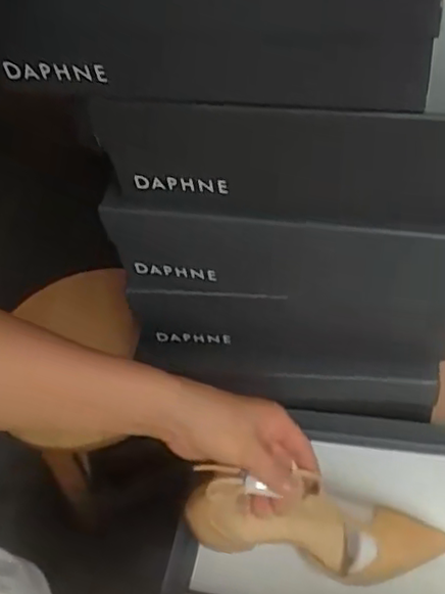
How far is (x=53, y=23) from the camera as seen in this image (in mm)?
407

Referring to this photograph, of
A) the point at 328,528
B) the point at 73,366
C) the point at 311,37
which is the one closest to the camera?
the point at 311,37

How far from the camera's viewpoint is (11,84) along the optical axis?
1.488ft

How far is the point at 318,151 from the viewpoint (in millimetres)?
433

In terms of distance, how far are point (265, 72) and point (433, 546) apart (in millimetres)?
433

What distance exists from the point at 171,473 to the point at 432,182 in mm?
712

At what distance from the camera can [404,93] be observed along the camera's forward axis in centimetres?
38.3

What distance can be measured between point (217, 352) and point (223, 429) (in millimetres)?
148

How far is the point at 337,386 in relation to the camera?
627 millimetres

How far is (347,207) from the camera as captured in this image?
0.465 metres

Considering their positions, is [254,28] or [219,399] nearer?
[254,28]

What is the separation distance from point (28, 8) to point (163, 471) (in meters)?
0.759

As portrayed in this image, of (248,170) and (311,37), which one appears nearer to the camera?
(311,37)

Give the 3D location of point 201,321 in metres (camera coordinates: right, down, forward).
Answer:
(-0.017, 0.021, 0.607)

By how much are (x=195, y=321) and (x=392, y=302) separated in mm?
183

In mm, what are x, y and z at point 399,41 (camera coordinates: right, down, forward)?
(102, -148, 354)

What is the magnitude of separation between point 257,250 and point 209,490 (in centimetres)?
18.7

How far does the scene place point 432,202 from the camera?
1.460 feet

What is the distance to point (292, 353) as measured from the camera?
24.13 inches

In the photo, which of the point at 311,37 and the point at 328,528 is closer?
the point at 311,37

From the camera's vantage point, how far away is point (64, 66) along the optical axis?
42.9cm

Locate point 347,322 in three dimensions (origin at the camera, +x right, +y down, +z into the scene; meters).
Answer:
(0.112, 0.022, 0.570)

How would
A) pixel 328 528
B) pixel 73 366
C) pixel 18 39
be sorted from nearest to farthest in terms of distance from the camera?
1. pixel 18 39
2. pixel 73 366
3. pixel 328 528
